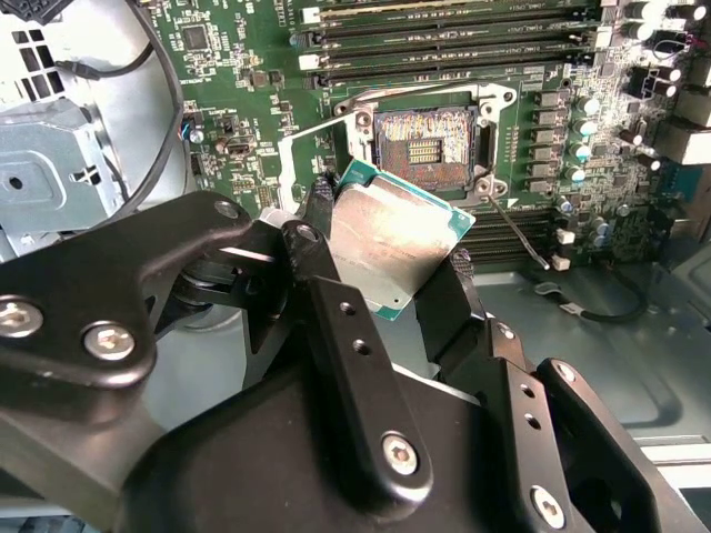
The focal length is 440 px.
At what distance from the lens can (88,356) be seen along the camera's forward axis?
0.06 metres

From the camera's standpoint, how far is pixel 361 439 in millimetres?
63

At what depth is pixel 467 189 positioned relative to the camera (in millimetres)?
272

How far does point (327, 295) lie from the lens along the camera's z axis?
9.0 cm

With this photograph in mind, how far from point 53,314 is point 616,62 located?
281mm

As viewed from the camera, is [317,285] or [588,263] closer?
[317,285]

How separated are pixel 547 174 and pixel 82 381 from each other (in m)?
0.27

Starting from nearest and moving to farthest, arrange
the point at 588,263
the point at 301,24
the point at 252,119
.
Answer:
1. the point at 301,24
2. the point at 252,119
3. the point at 588,263

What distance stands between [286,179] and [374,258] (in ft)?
0.47

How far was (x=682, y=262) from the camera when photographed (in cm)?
24.9

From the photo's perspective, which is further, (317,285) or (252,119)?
(252,119)

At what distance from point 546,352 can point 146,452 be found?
0.23m

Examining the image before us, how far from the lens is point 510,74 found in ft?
0.79

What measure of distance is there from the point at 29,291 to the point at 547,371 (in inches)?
4.32

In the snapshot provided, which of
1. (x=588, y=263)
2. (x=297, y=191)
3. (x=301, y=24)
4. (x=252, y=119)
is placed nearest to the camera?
(x=301, y=24)

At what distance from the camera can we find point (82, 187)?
190 millimetres

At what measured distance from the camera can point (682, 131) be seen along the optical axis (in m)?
0.24

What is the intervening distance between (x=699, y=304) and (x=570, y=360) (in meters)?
0.07

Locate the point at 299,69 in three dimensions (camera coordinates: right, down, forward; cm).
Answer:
(-3.0, -10.7, 24.0)

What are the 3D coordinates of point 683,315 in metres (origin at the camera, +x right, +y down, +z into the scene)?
(0.183, 0.029, 0.241)

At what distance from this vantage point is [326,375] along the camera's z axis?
7.5 centimetres

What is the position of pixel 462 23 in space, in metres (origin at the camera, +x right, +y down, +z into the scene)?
(0.056, -0.125, 0.226)

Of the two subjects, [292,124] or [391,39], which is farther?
[292,124]
